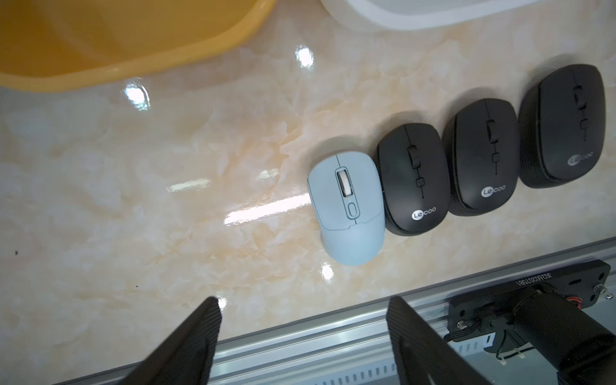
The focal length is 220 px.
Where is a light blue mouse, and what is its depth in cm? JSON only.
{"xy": [345, 190], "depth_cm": 16.7}
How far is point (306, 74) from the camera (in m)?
0.162
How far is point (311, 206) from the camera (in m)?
0.202
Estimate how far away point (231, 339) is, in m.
0.253
